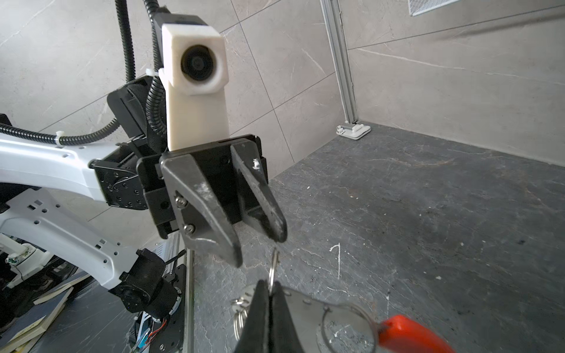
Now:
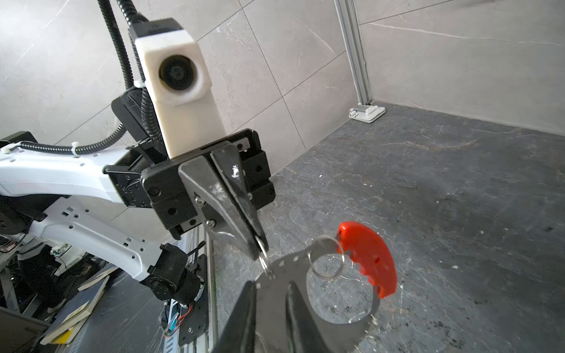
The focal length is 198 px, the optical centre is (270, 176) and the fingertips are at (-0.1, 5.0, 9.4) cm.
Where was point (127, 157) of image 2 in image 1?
[117, 154]
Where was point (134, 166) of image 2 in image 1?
[125, 163]
